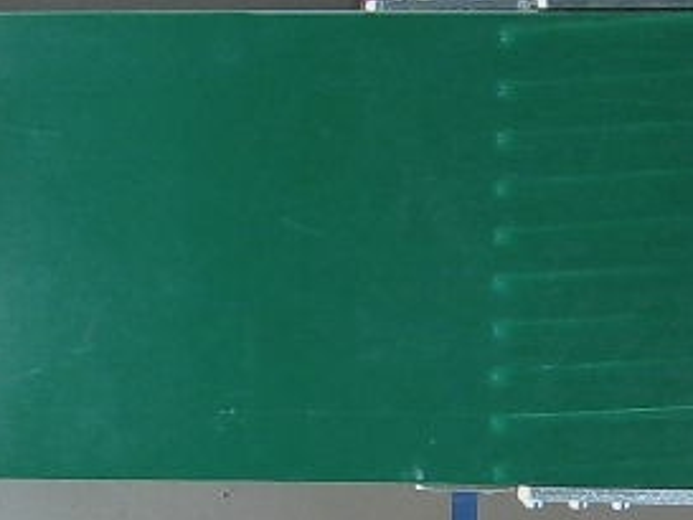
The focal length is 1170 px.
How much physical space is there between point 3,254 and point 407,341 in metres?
0.13

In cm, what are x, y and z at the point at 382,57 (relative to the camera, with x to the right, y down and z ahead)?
(1.1, -6.2, 37.3)

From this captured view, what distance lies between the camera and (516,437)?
1.244 ft

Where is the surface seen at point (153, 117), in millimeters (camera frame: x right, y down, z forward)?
(-61, -45, 374)

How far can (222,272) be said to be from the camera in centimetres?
37.7

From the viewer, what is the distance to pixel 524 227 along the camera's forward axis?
14.82 inches

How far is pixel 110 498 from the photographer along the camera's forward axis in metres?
0.45

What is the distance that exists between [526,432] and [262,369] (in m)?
0.09

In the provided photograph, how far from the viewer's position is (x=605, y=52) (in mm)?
372

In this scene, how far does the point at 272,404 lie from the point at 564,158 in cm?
12.0

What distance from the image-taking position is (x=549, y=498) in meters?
0.38

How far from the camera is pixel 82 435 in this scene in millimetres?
378

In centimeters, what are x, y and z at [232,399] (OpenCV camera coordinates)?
(-3.7, 4.5, 37.9)

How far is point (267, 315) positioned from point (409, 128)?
0.243 feet

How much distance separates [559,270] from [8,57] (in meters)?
0.19

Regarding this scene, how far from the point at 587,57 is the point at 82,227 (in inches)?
6.54

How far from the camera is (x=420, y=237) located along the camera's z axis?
377 mm

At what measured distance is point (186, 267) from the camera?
1.237ft
